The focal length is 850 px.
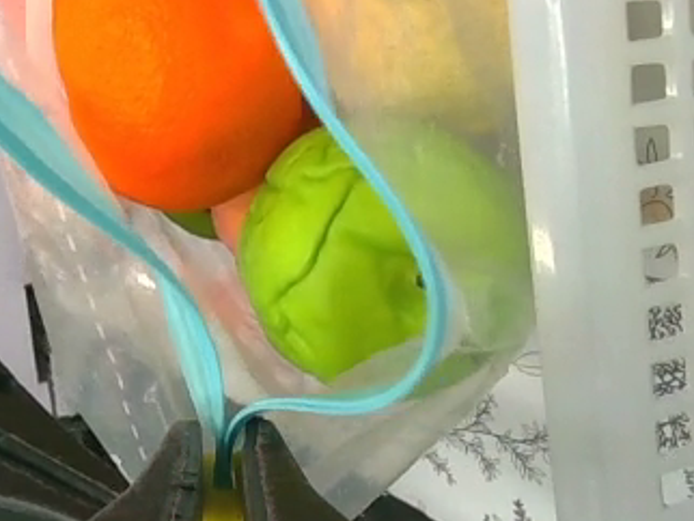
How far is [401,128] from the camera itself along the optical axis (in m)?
0.172

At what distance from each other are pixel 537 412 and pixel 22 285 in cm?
54.8

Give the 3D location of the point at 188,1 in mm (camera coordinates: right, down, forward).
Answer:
(-33, -54, 179)

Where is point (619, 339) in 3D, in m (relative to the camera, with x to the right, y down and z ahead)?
(0.047, 0.014, 0.155)

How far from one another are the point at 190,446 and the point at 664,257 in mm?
90

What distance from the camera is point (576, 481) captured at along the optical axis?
15.9cm

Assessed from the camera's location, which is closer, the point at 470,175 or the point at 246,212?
the point at 470,175

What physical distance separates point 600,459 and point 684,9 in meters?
0.079

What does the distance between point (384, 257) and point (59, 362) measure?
1.901 ft

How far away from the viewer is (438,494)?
1.156 feet

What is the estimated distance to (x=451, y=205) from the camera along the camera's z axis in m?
0.172

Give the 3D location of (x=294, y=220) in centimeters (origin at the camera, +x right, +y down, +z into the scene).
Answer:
(-1.2, -0.8, 18.3)

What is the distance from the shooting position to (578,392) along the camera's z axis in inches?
6.17

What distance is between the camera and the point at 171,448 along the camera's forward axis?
124mm

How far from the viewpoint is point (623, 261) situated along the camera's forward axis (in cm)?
15.5

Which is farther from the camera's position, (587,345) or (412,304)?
(412,304)

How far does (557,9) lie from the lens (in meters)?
0.149

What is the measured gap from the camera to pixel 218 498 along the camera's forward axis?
13.0 centimetres

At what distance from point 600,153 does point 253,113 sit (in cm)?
7.5

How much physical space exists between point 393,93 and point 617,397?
71mm

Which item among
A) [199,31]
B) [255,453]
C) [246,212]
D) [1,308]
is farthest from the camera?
[1,308]

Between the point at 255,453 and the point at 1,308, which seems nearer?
the point at 255,453

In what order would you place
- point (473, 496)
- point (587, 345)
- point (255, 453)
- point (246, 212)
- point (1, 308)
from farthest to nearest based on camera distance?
point (1, 308) → point (473, 496) → point (246, 212) → point (587, 345) → point (255, 453)
